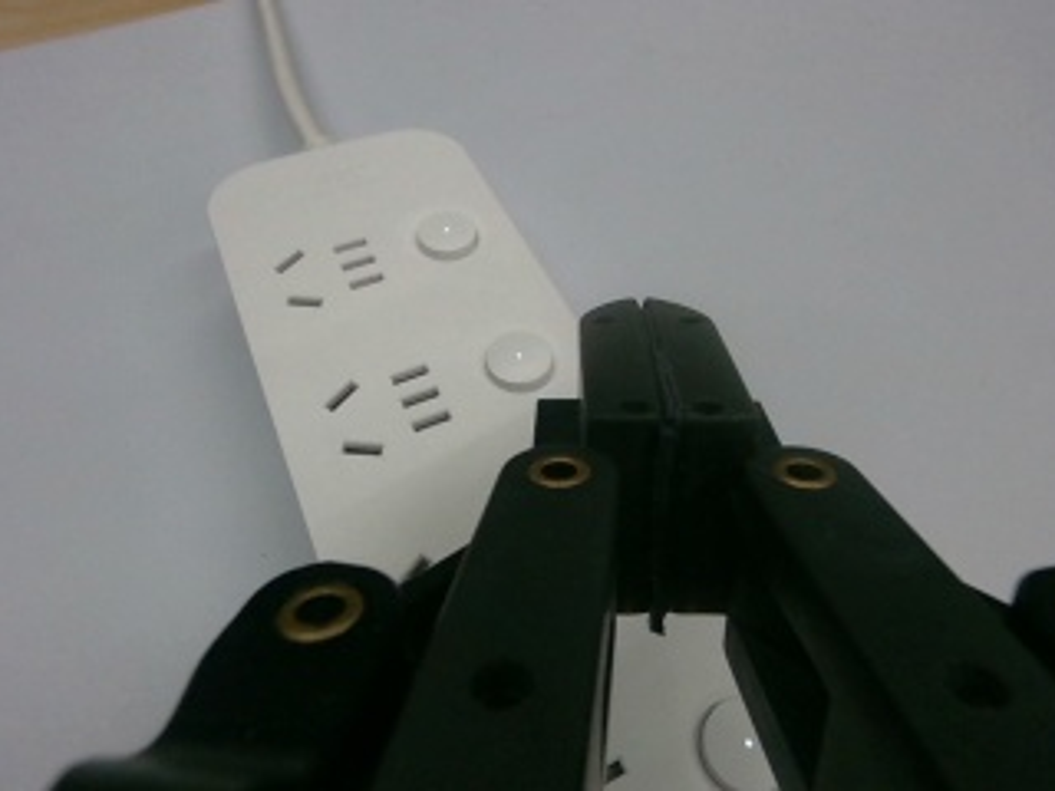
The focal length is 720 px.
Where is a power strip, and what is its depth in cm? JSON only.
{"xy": [410, 321], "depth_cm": 15.9}
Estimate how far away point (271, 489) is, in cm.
16.7
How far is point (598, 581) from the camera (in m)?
0.06
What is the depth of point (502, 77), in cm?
27.5
